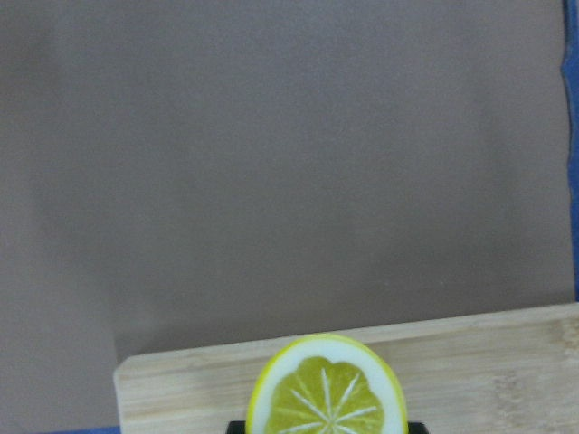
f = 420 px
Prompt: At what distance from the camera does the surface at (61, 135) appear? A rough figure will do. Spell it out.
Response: eighteen centimetres

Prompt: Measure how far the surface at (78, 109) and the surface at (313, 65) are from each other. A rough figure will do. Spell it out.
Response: ten centimetres

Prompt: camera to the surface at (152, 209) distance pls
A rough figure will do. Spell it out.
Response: eighteen centimetres

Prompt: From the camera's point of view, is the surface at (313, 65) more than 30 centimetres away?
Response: no

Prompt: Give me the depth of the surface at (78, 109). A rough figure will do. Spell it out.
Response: eighteen centimetres

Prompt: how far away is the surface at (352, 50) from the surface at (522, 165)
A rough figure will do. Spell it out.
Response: nine centimetres

